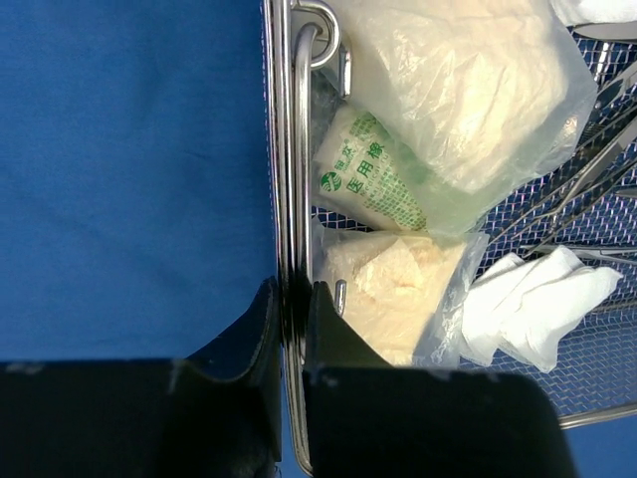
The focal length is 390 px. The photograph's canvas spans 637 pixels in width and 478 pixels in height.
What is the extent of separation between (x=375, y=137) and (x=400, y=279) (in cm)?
6.3

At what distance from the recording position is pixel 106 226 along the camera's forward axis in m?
0.178

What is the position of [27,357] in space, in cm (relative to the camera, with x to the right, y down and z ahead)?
(-14.9, 5.8, 19.9)

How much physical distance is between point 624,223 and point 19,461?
297 millimetres

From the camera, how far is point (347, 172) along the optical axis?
0.507ft

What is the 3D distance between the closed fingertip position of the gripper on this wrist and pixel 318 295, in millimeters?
27

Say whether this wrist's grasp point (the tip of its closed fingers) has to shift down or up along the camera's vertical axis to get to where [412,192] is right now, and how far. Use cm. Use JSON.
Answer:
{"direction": "up", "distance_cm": 3.8}

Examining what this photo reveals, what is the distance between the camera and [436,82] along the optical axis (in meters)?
0.133

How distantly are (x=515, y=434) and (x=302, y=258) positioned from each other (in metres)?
0.100

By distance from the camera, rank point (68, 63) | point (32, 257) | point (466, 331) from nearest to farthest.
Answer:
point (68, 63) < point (32, 257) < point (466, 331)

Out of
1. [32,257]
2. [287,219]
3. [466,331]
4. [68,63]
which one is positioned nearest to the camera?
[287,219]

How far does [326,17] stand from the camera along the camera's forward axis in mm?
113

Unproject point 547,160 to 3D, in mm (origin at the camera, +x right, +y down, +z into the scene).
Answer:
(96, -34, 160)

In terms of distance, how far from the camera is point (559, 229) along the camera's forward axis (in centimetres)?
22.4

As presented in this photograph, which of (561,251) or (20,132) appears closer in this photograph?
(20,132)

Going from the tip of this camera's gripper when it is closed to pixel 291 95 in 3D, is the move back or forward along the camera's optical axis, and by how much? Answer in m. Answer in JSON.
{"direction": "back", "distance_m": 0.039}

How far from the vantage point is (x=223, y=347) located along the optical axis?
0.275ft

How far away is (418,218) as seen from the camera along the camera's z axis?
0.559 feet

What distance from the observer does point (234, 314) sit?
21.4 cm

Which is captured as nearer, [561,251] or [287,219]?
[287,219]

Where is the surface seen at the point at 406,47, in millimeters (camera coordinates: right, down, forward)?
(30, -65, 129)

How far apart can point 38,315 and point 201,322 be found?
0.255ft

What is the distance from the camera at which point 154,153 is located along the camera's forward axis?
0.169 meters

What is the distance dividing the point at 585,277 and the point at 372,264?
0.139 m

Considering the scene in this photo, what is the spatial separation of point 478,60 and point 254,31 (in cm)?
8.7

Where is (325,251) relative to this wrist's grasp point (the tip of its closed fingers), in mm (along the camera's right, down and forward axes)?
(9, -14, 21)

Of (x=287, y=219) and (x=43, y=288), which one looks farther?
(x=43, y=288)
